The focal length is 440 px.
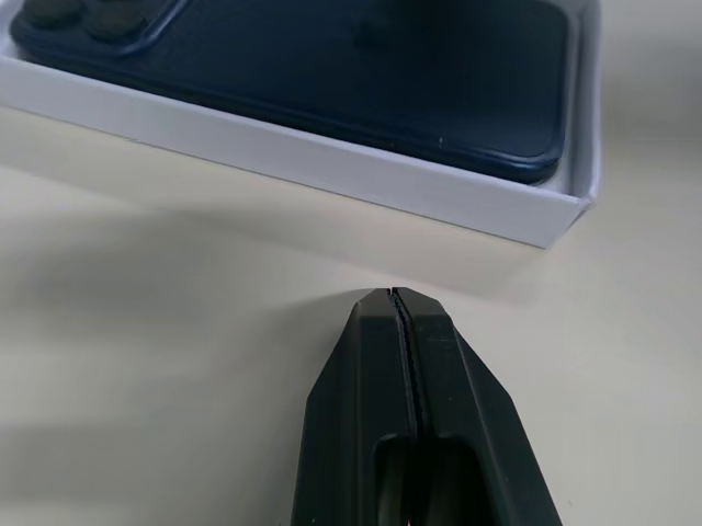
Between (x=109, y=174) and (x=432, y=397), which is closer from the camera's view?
(x=432, y=397)

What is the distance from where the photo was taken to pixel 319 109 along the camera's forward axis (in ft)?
0.360

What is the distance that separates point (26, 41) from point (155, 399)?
102mm

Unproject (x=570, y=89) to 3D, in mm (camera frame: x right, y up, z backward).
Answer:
(63, 51, -123)

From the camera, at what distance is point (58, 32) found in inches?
4.52

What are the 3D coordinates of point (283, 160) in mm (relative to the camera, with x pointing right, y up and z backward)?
(-17, 27, -112)

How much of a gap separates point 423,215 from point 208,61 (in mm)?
71

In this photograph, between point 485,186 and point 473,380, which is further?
point 485,186

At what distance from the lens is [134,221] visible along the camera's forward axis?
0.368 ft

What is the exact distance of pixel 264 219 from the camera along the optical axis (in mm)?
114

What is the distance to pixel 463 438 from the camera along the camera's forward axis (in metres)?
0.056

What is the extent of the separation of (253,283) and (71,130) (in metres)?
0.075

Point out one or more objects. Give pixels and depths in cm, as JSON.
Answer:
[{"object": "shallow white box", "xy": [330, 164], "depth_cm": 10.9}]

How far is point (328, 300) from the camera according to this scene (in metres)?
0.104

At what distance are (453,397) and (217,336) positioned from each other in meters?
0.058

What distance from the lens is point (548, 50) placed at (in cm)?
12.8

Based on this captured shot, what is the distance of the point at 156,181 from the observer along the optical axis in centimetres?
11.8
